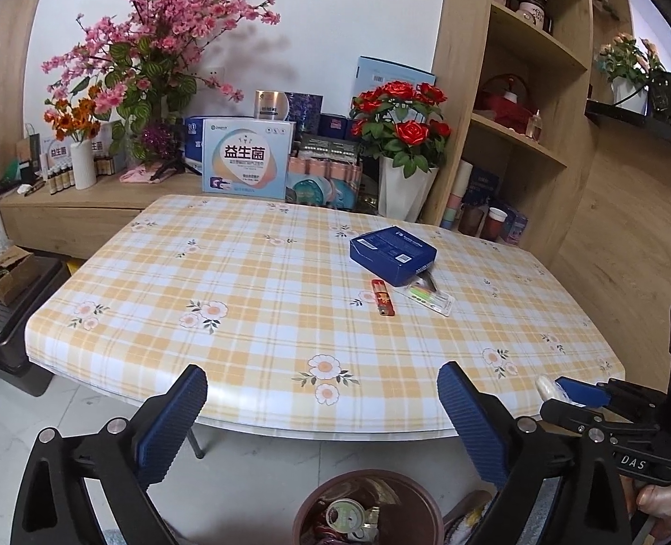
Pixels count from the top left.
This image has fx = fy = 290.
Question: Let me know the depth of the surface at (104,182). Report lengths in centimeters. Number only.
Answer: 83.8

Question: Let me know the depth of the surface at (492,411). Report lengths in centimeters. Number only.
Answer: 7.3

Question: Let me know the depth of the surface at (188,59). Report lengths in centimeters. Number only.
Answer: 69.9

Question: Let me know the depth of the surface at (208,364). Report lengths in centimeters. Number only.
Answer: 30.2

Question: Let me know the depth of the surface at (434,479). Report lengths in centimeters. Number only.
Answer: 63.4

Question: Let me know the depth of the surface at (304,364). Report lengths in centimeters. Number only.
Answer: 33.3

